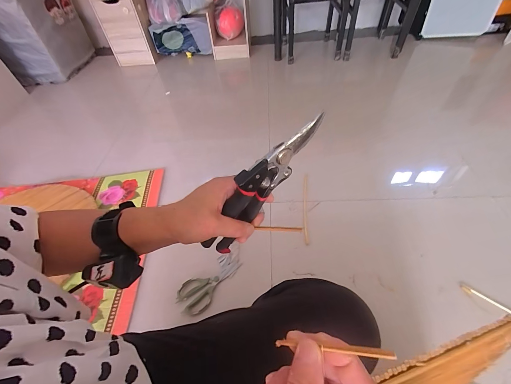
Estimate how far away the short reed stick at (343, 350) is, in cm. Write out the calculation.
Edge pixels: (276, 341), (396, 355)
Physical size parallel to the image plane ≈ 7.5 cm
Size in the image = √((396 - 276)² + (355 - 341)²) = 121 px
Focal length ≈ 250 px
Distance from the camera = focal length × physical size / size in the image = 250 × 7.5 / 121 = 15.5 cm
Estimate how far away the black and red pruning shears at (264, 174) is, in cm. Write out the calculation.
Edge pixels: (324, 112), (216, 249)
Physical size parallel to the image plane ≈ 20.0 cm
Size in the image = √((324 - 216)² + (249 - 112)²) = 174 px
Distance from the camera = focal length × physical size / size in the image = 250 × 20.0 / 174 = 28.7 cm
